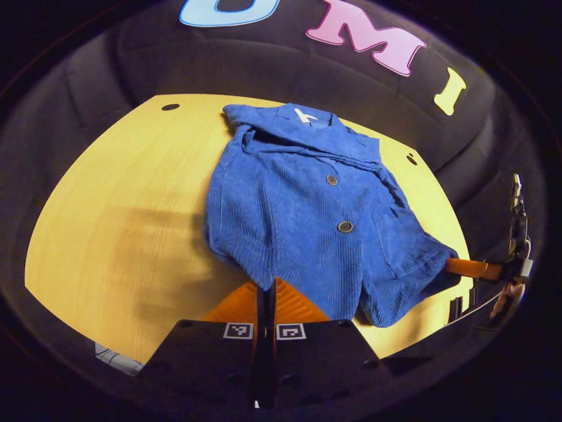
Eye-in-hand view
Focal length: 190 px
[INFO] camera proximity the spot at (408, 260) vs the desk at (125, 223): desk at (125, 223)
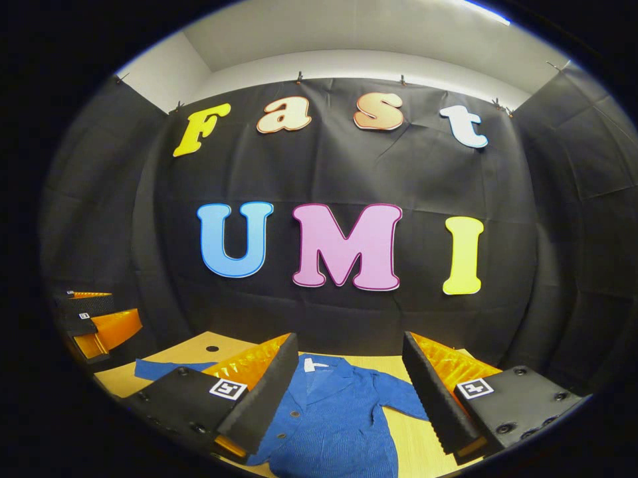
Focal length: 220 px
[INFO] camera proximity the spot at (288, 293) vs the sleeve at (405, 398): sleeve at (405, 398)
